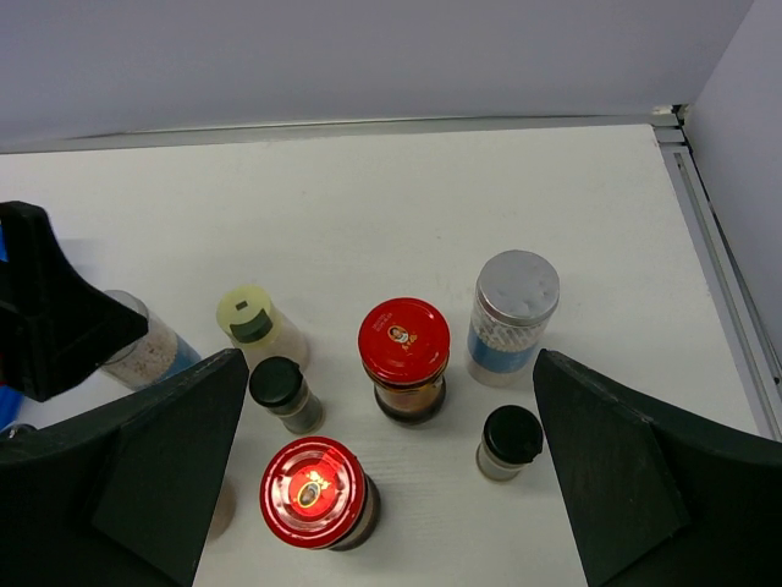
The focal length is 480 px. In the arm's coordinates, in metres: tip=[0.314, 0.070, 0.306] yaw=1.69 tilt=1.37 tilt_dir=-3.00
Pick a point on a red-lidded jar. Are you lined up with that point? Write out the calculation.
Red-lidded jar: pixel (403, 341)
Where the gripper would land, going straight down: (418, 490)
Offset right in the picture ≈ -0.004 m
Offset up in the picture ≈ 0.081 m
Picture right, in the arm's axes = (cos(yaw), sin(yaw)) = (cos(1.69), sin(1.69)) = (-0.119, 0.993)
Picture up, in the arm's axes = (-sin(yaw), cos(yaw)) = (-0.993, -0.119)
Move = offset right * picture right + offset up * picture up = -0.004 * (-0.119, 0.993) + 0.081 * (-0.993, -0.119) = (-0.080, -0.014) m
Goal = tip + move = (0.314, 0.070) + (-0.080, -0.014) = (0.234, 0.056) m
Distance to move = sqrt((-0.080)^2 + (-0.014)^2) = 0.081 m
Lined up (within 0.02 m)? 0.081 >= 0.02, so no
